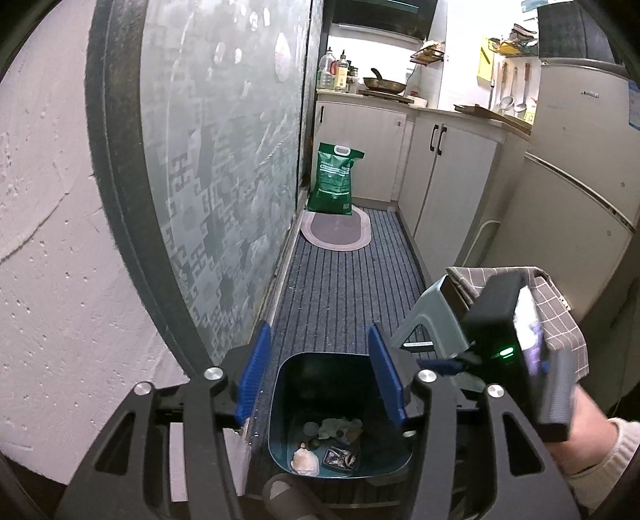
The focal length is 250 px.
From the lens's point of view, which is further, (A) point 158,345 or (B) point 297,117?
(B) point 297,117

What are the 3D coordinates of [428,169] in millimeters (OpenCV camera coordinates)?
(534, -460, 1034)

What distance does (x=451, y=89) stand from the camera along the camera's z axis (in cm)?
102.1

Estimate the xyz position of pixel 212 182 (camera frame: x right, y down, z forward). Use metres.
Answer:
(-0.140, -0.112, 0.296)

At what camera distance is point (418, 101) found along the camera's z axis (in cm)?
119.8

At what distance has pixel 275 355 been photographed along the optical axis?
0.711 metres

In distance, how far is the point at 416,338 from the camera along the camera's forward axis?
0.793 metres

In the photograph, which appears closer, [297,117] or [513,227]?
[513,227]

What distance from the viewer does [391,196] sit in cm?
152.9

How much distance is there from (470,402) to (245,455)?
0.544 meters

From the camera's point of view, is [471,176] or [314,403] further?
[471,176]

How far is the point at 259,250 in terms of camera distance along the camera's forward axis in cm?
58.6

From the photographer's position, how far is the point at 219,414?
6.3 cm

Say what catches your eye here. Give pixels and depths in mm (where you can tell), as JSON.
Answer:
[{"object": "grey plastic stool", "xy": [428, 320], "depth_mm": 372}, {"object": "green sack", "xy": [334, 180], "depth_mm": 1377}, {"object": "checked cloth", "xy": [556, 316]}, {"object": "frosted glass door", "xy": [224, 160]}, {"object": "teal trash bin", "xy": [296, 404], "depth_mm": 509}]

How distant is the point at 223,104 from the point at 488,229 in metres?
0.762

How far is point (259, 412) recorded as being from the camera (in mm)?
558

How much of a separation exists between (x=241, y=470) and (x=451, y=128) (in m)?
1.268

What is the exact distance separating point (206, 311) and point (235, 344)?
6.82 inches
